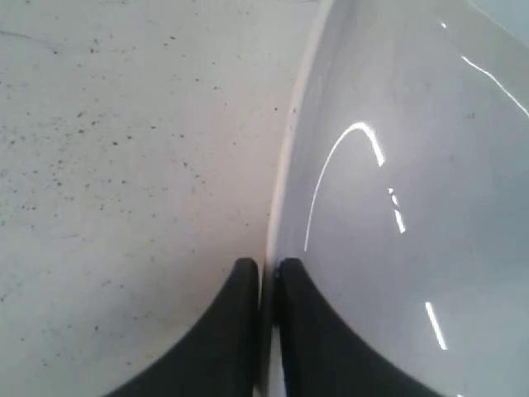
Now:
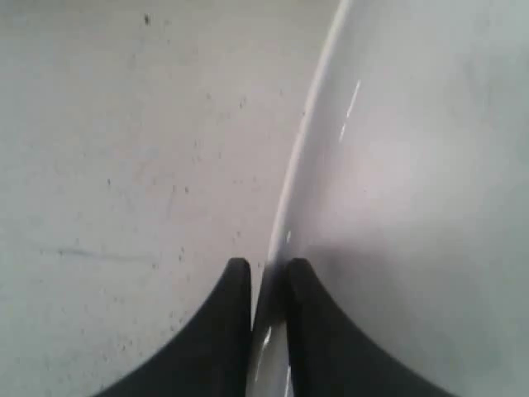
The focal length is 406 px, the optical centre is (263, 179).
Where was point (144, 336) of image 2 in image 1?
[36, 140]
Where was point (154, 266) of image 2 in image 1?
[49, 56]
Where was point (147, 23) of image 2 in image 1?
out of view
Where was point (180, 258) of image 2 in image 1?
[88, 53]
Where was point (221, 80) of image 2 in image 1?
out of view
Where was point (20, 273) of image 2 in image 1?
out of view
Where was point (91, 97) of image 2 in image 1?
out of view
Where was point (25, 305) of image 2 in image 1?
out of view
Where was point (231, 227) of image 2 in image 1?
[160, 30]
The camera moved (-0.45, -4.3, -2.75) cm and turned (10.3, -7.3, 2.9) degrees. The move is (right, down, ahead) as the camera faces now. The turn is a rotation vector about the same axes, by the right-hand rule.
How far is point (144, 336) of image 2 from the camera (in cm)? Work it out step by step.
Same point in image 1: (36, 140)
Lens distortion: small
With the camera's turn undone = (36, 140) rotated by (-10.3, 7.3, -2.9) degrees = (100, 223)
Parallax in y = 223 - 336 = -113 px
Pixels from centre = 223 - 179 = 44 px
Depth = (focal length * move down - pixels from centre * move ahead) / parallax = (406 * (-4.3) - 44 * (-2.75)) / (-113) = (-1745.8 - (-121)) / (-113) = -1624.8 / (-113) = 14.4 cm
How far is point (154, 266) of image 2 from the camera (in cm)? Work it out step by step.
Same point in image 1: (49, 56)
Lens distortion: small
With the camera's turn undone = (49, 56) rotated by (-10.3, 7.3, -2.9) degrees = (114, 146)
Parallax in y = 146 - 266 = -120 px
Pixels from centre = 146 - 179 = -33 px
Depth = (focal length * move down - pixels from centre * move ahead) / parallax = (406 * (-4.3) - (-33) * (-2.75)) / (-120) = (-1745.8 - 90.75) / (-120) = -1836.55 / (-120) = 15.3 cm
